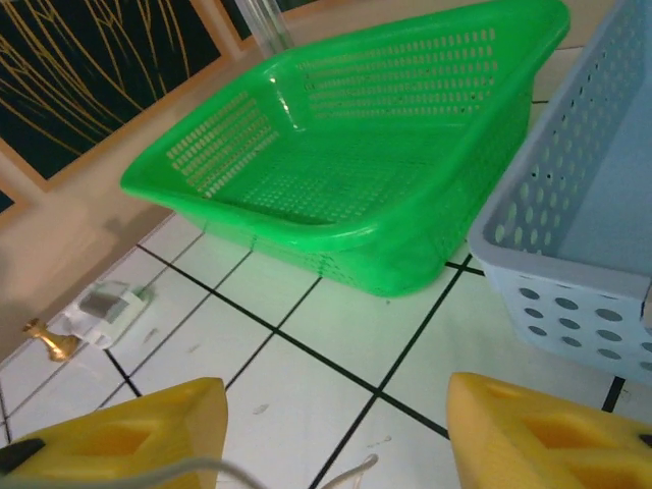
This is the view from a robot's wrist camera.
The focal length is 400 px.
In the picture, would the blue basket at (560, 238) be moved right or left to get to the green basket at (349, 158)?

left

Down or up: in the picture, where is the green basket at (349, 158) compared with the blue basket at (560, 238)?

up

Is the blue basket at (560, 238) at a smaller or larger distance from the camera than the green basket at (349, 158)? Say closer or farther.

closer

